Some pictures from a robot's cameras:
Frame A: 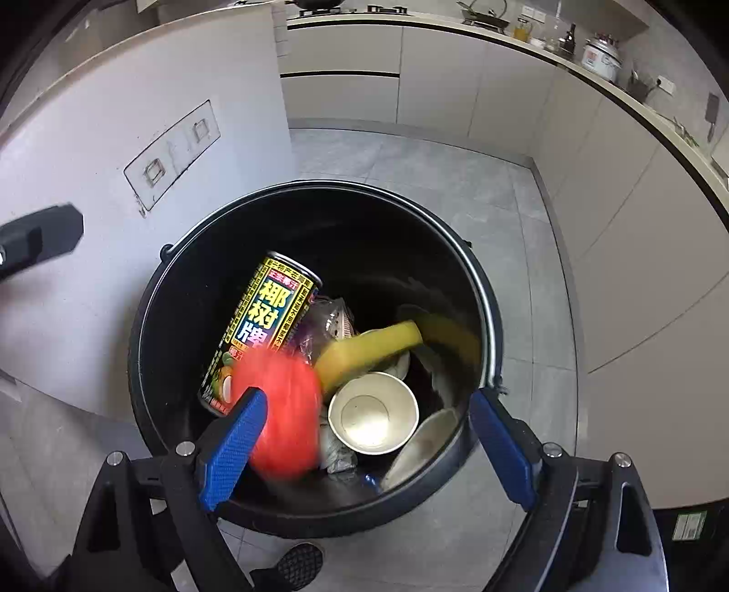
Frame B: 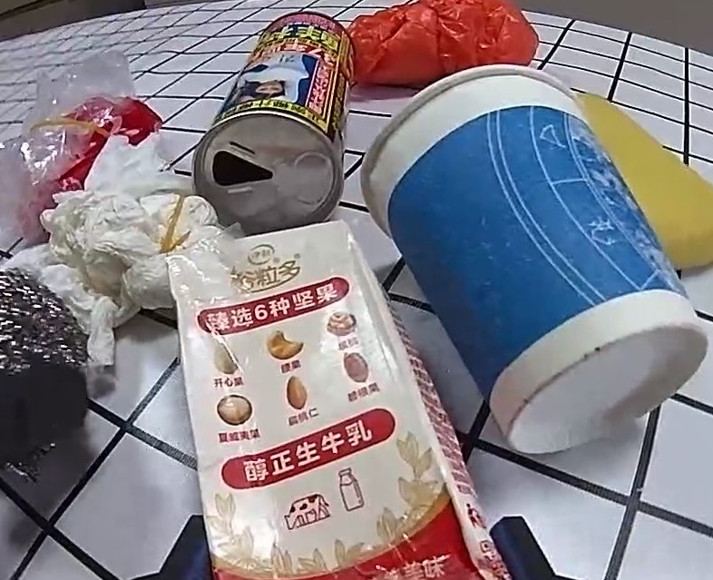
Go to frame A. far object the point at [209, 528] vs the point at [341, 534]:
The point at [341, 534]
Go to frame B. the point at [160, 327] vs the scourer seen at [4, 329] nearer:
The scourer seen at [4, 329]
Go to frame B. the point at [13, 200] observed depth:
20.3 cm
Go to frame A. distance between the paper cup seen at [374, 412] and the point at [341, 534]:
13.0 cm
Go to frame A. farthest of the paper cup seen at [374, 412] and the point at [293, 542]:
The point at [293, 542]
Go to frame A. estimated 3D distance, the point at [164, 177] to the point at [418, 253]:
34.9 cm
